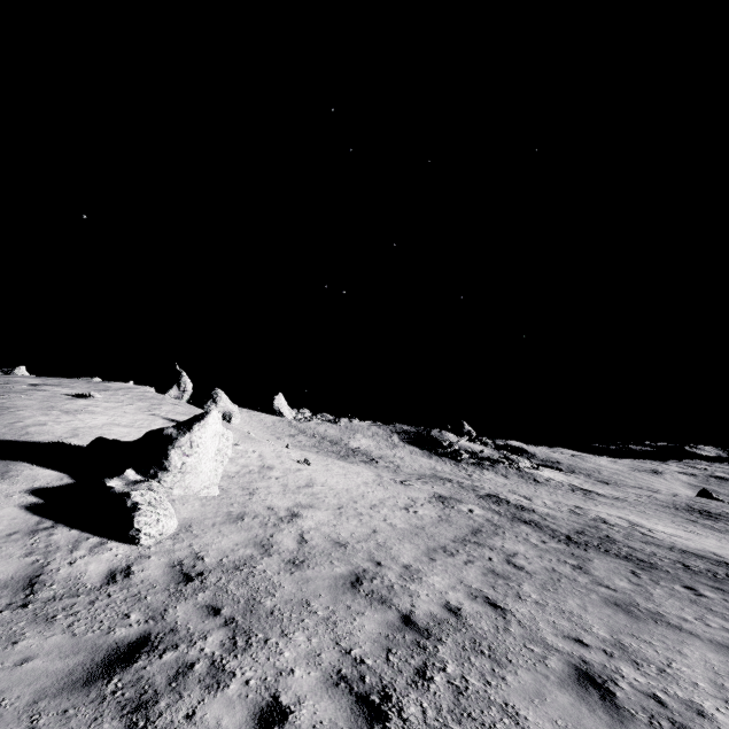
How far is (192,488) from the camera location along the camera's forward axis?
34.6 ft

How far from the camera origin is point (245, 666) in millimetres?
4285

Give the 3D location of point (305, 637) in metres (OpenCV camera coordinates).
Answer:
(-0.81, 3.81, 5.05)

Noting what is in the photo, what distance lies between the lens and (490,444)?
5486cm

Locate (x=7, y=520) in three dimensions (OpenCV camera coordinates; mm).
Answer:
(-6486, 2882, 6664)

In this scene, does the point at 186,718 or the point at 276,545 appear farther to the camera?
the point at 276,545

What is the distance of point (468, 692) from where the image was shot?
4.31m

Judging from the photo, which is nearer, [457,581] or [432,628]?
[432,628]

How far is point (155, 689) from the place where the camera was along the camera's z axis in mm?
3740

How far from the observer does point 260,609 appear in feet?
18.6

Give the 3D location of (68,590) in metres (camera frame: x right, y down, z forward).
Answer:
(-4.43, 3.42, 5.48)

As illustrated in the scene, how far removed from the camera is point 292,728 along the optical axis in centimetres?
348

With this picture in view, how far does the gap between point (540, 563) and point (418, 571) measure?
14.7 feet

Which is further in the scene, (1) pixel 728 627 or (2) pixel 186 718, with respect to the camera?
(1) pixel 728 627

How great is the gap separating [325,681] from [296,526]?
6.23 metres

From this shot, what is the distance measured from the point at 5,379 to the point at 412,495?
63.5ft

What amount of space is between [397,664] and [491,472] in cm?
3825

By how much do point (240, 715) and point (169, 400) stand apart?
20806 millimetres

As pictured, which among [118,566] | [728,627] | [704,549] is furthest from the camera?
[704,549]

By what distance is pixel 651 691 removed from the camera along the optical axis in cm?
478

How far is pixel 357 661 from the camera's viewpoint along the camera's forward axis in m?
4.68

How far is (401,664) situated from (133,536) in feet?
18.1

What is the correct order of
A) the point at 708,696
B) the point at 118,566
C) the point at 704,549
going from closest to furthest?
the point at 708,696 → the point at 118,566 → the point at 704,549
